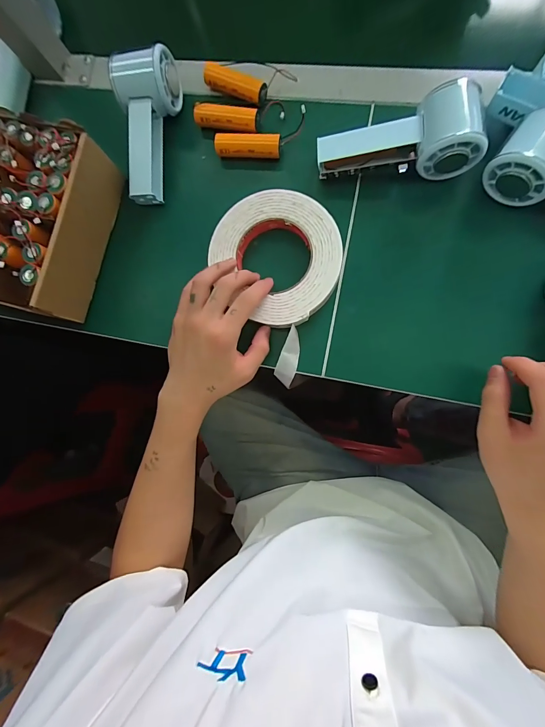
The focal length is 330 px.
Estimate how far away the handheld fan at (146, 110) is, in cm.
36.2
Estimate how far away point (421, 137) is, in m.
0.297
